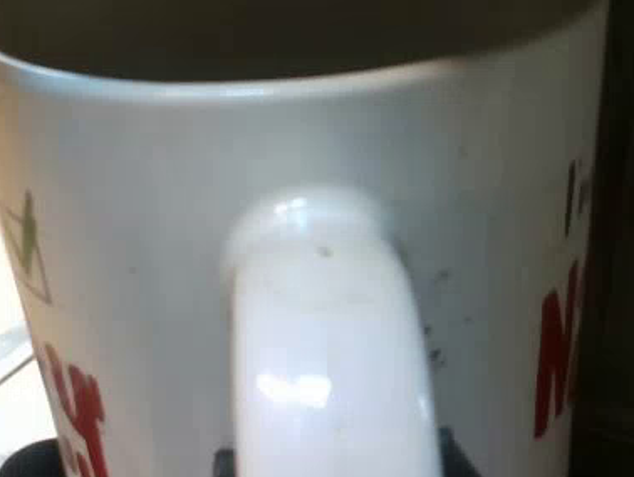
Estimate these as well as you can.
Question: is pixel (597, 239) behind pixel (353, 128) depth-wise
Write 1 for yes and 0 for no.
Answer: 1

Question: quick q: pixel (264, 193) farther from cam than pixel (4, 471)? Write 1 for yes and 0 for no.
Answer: 0

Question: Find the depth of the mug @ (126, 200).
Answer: 11.3 cm

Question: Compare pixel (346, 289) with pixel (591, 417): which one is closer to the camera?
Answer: Pixel (346, 289)

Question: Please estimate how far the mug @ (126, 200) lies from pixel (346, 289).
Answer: 3.0 cm

